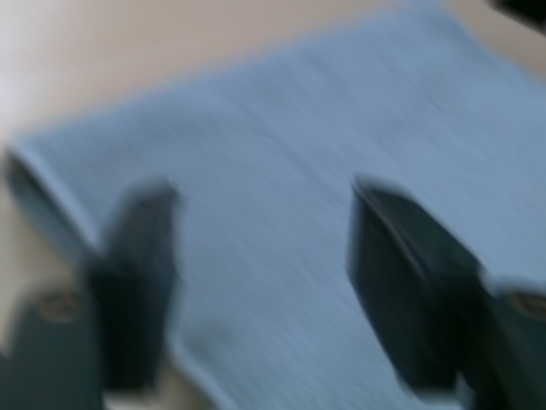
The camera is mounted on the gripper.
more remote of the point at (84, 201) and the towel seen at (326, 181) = towel seen at (326, 181)
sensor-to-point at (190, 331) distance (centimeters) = 17.1
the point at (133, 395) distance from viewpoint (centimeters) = 7.5
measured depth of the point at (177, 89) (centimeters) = 24.5
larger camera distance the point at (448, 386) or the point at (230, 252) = point at (230, 252)
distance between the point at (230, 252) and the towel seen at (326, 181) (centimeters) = 7.4
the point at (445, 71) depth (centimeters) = 38.0
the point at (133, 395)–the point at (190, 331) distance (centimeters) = 9.7
